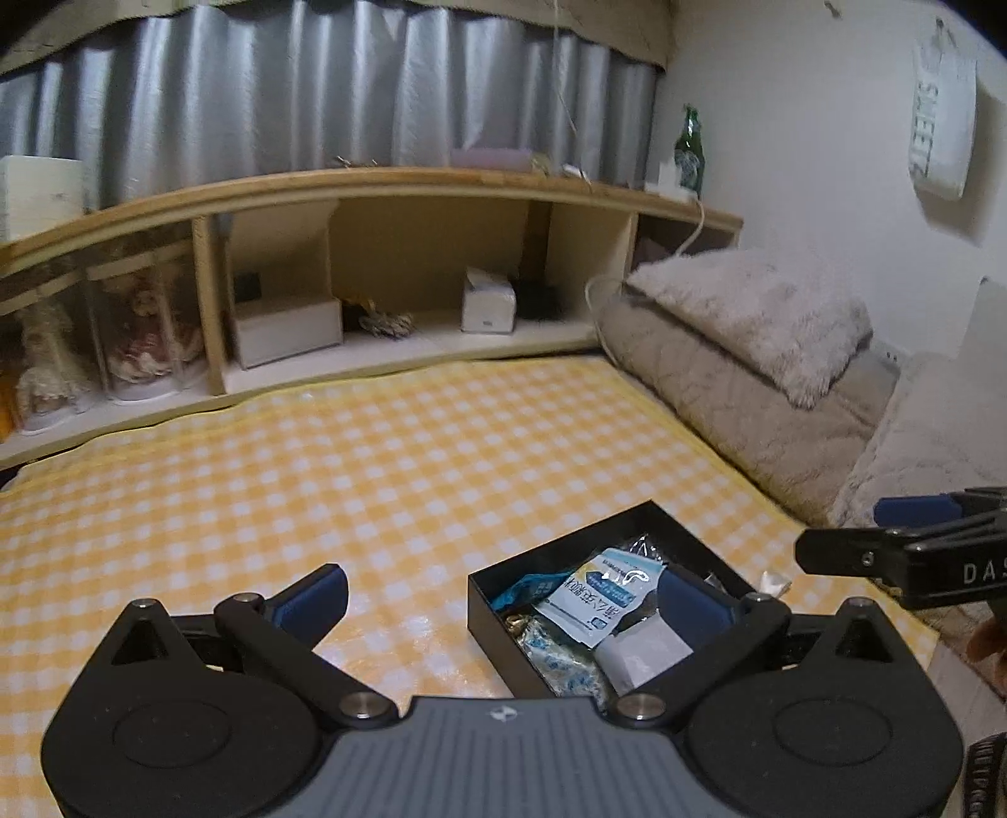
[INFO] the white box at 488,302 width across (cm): 9
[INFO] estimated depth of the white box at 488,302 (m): 0.78
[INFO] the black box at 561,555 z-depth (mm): 393
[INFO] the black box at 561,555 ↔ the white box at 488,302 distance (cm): 53
